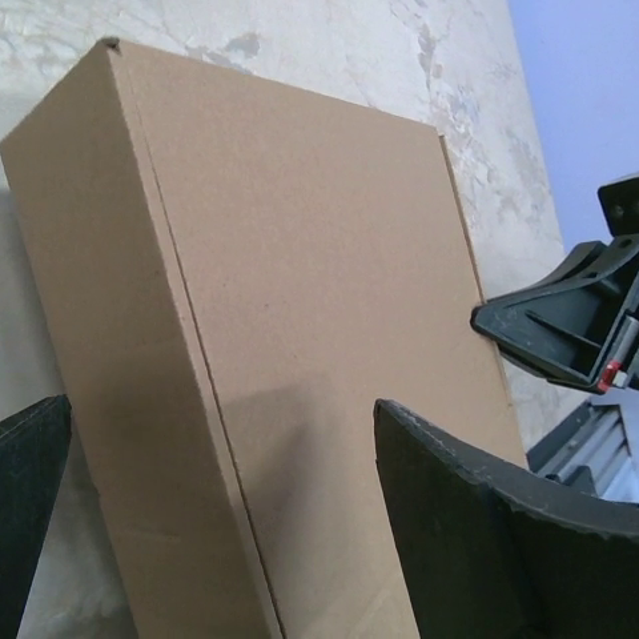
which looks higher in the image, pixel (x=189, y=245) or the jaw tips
pixel (x=189, y=245)
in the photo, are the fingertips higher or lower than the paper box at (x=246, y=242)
lower
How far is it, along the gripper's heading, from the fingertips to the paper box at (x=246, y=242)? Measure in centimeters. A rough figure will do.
4 centimeters
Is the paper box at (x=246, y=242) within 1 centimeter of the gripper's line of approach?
nope
